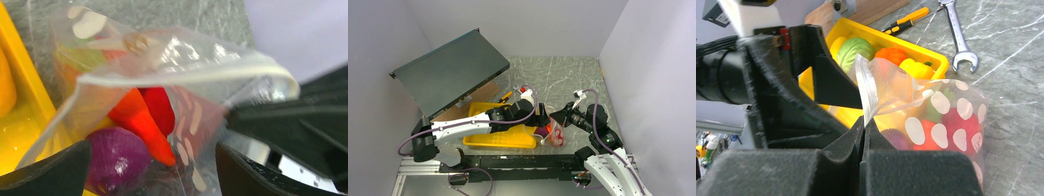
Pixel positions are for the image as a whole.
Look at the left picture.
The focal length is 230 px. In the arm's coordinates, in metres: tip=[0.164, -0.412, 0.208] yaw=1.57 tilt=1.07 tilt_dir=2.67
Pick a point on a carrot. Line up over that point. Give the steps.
Carrot: pixel (141, 123)
Going straight down, the gripper lands at: (106, 139)
Gap right in the picture ≈ 0.039 m
Gap up in the picture ≈ 0.014 m
Picture right, in the arm's axes = (cos(yaw), sin(yaw)) = (cos(1.57), sin(1.57)) = (0.001, 1.000)
Picture up, in the arm's axes = (-sin(yaw), cos(yaw)) = (-1.000, 0.001)
Move = gap right × picture right + gap up × picture up = 0.039 × (0.001, 1.000) + 0.014 × (-1.000, 0.001) = (-0.014, 0.039) m
Target = tip + move = (0.164, -0.412) + (-0.014, 0.039) = (0.150, -0.373) m
Length of the move = √((-0.014)² + 0.039²) = 0.041 m
Lined up already (within 0.02 m)? 0.041 ≥ 0.02, so no
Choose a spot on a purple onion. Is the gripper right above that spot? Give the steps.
Purple onion: pixel (115, 159)
Going straight down, the gripper lands at: (106, 139)
Gap right in the picture ≈ 0.004 m
Gap up in the picture ≈ -0.017 m
Picture right, in the arm's axes = (cos(yaw), sin(yaw)) = (cos(1.57), sin(1.57)) = (0.001, 1.000)
Picture up, in the arm's axes = (-sin(yaw), cos(yaw)) = (-1.000, 0.001)
Move = gap right × picture right + gap up × picture up = 0.004 × (0.001, 1.000) + (-0.017) × (-1.000, 0.001) = (0.017, 0.004) m
Target = tip + move = (0.164, -0.412) + (0.017, 0.004) = (0.181, -0.408) m
Length of the move = √(0.017² + 0.004²) = 0.017 m
Lined up (within 0.02 m)? 0.017 < 0.02, so yes
